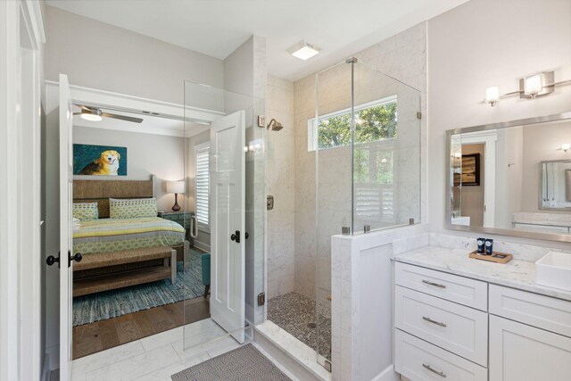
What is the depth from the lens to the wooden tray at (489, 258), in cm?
183.3
